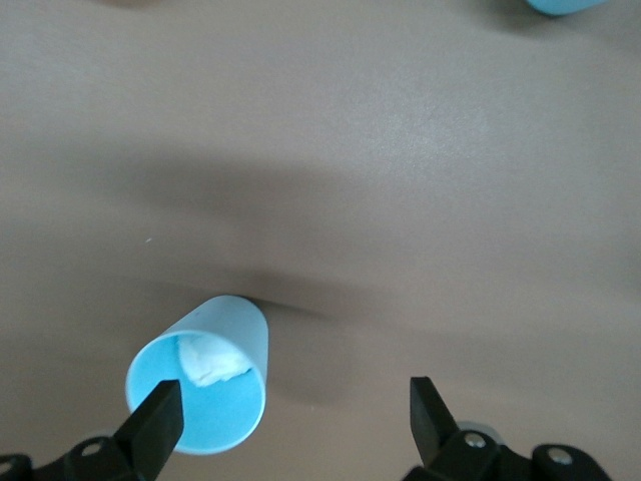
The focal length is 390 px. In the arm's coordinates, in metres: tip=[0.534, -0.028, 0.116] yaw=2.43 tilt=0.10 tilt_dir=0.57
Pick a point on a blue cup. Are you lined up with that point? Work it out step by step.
Blue cup: pixel (214, 350)
Where the gripper would land: (311, 289)
Error right in the picture ≈ -0.066 m
Error up in the picture ≈ -0.037 m
Picture right, in the arm's axes = (cos(yaw), sin(yaw)) = (cos(2.43), sin(2.43)) = (-0.757, 0.653)
Picture up, in the arm's axes = (-sin(yaw), cos(yaw)) = (-0.653, -0.757)
Move = error right × picture right + error up × picture up = -0.066 × (-0.757, 0.653) + (-0.037) × (-0.653, -0.757) = (0.074, -0.015) m
Target = tip + move = (0.534, -0.028) + (0.074, -0.015) = (0.608, -0.043) m
Length of the move = √(0.074² + (-0.015)²) = 0.076 m
Lined up (within 0.02 m)? 0.076 ≥ 0.02, so no
